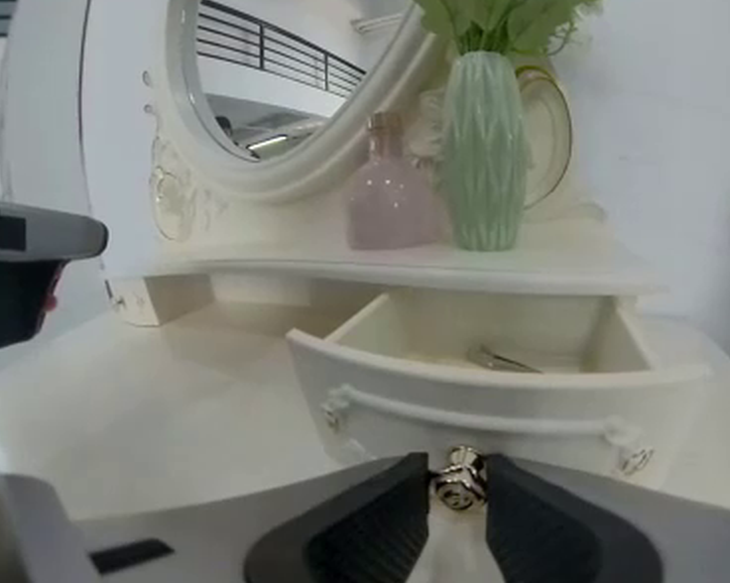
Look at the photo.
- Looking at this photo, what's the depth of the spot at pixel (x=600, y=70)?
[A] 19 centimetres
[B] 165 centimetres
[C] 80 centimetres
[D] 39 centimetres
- [A]
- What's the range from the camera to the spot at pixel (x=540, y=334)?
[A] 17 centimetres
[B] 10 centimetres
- [A]
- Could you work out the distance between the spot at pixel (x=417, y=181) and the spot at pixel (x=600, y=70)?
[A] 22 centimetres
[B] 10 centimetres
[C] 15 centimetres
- [A]
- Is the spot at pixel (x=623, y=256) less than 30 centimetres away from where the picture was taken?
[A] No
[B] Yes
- [B]
